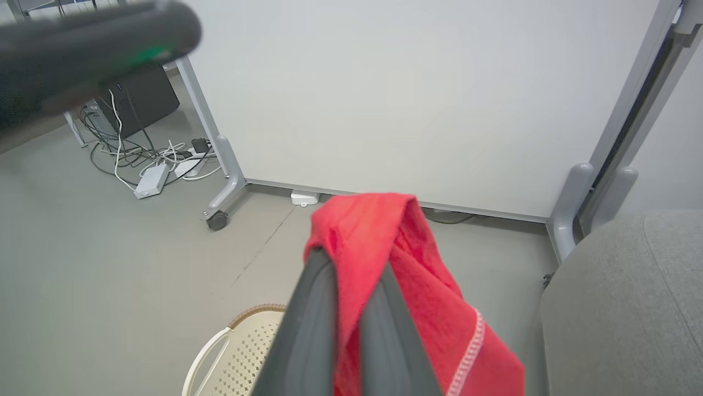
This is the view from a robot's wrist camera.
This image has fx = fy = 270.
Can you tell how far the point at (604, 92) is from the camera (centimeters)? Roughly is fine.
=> around 45 centimeters
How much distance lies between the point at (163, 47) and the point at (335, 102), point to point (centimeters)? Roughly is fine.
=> around 59 centimeters
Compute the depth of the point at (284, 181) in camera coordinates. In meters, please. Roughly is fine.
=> around 0.87 meters
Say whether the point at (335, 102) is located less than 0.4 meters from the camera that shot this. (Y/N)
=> N
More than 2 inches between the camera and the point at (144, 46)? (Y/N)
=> Y
